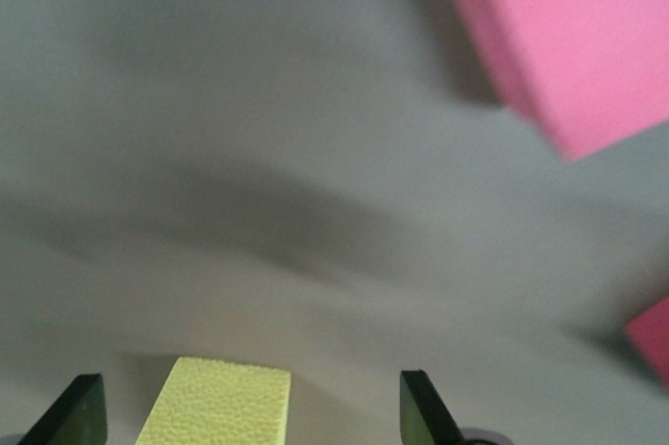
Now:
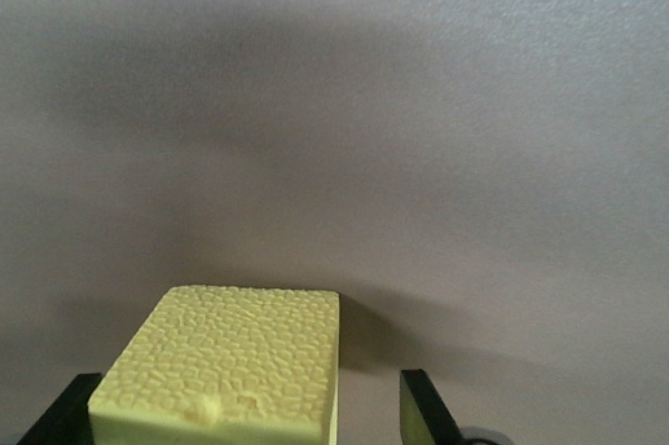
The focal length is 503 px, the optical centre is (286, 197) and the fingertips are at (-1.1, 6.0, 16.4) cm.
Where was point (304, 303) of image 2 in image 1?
[266, 379]
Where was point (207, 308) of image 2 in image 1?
[203, 379]
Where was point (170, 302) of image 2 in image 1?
[178, 371]
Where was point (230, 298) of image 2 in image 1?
[218, 371]
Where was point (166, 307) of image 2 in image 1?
[176, 376]
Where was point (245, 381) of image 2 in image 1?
[227, 439]
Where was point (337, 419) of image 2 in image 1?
out of view
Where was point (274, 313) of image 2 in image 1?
[246, 386]
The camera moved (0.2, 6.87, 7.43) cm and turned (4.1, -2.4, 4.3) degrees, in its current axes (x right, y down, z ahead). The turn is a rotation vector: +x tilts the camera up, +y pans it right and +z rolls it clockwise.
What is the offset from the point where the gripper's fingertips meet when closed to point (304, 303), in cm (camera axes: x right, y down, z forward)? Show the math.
In image 1: (266, 379)
Lens distortion: small
With the camera's turn undone = (266, 379) rotated by (-4.1, 2.4, -4.3) degrees = (302, 421)
Parallax in y = 421 - 303 = 118 px
Pixels from centre = 421 - 197 = 224 px
Depth = (focal length * move down - pixels from centre * move ahead) / parallax = (503 * 6.87 - 224 * 7.43) / 118 = (3455.61 - 1664.32) / 118 = 1791.29 / 118 = 15.2 cm
Right of the camera = (x - centre x) * depth / focal length = (304 - 286) * 15.2 / 503 = 0.5 cm
Down from the camera = (y - centre y) * depth / focal length = (303 - 197) * 15.2 / 503 = 3.2 cm
Offset = (right, down, depth) - fingertips = (0.5, 3.2, 15.2) - (-1.1, 6.0, 16.4) = (1.6, -2.8, -1.2) cm
Between the fingers? no
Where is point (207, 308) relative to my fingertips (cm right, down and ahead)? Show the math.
In image 1: (203, 379)
Lens distortion: small
With the camera's turn undone = (203, 379) rotated by (-4.1, 2.4, -4.3) degrees = (238, 425)
Parallax in y = 425 - 308 = 117 px
Pixels from centre = 425 - 197 = 228 px
Depth = (focal length * move down - pixels from centre * move ahead) / parallax = (503 * 6.87 - 228 * 7.43) / 117 = (3455.61 - 1694.04) / 117 = 1761.57 / 117 = 15.1 cm
Right of the camera = (x - centre x) * depth / focal length = (207 - 286) * 15.1 / 503 = -2.4 cm
Down from the camera = (y - centre y) * depth / focal length = (308 - 197) * 15.1 / 503 = 3.3 cm
Offset = (right, down, depth) - fingertips = (-2.4, 3.3, 15.1) - (-1.1, 6.0, 16.4) = (-1.3, -2.7, -1.3) cm
Between the fingers? no
